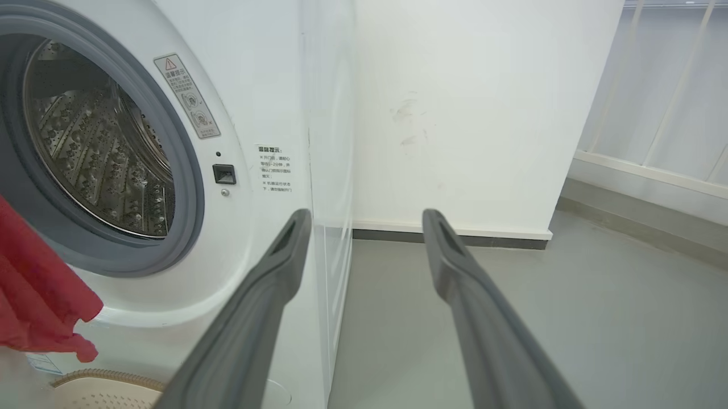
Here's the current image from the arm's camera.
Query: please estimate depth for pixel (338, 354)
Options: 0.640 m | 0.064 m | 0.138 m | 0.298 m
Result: 0.640 m
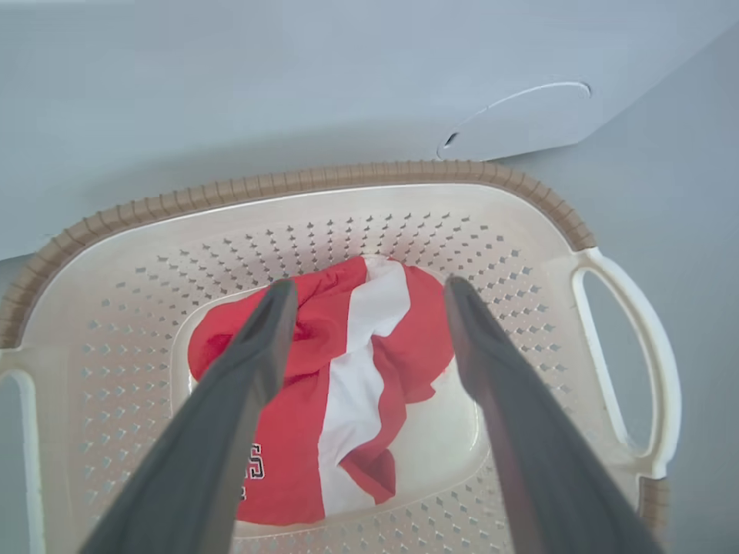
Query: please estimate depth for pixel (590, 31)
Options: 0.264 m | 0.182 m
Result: 0.182 m
